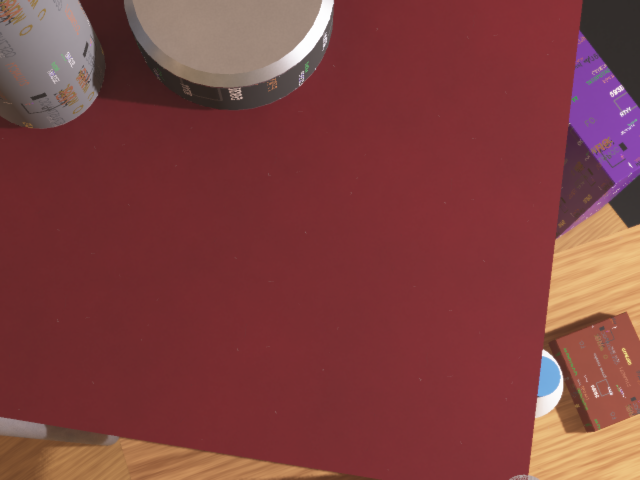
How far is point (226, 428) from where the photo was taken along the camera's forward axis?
40.9cm

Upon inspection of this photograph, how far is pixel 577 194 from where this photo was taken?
0.846 m

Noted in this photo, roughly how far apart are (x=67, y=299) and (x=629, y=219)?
4.825 ft

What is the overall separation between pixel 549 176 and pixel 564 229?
0.504 m

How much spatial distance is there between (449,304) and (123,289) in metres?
0.133

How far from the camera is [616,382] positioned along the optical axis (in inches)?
35.66

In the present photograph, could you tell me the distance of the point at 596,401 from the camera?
902mm

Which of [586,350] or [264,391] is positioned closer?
[264,391]

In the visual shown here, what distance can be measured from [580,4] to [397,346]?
0.170m

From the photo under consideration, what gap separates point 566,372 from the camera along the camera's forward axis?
36.05 inches

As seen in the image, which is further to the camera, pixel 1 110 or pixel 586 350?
pixel 586 350

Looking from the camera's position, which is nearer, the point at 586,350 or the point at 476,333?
the point at 476,333

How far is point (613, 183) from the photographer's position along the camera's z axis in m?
0.771

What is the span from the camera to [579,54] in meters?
0.792

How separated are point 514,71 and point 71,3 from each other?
18.6 centimetres

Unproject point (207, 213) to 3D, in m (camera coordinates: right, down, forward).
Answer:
(-0.047, -0.011, 0.428)

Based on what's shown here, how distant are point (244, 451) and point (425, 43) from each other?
188 millimetres

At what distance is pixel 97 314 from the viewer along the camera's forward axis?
0.418 meters

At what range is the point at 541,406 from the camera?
0.795m

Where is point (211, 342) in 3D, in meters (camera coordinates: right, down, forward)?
(-0.044, 0.041, 0.416)

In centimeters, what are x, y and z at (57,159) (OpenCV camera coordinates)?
(-11.0, -3.4, 43.2)
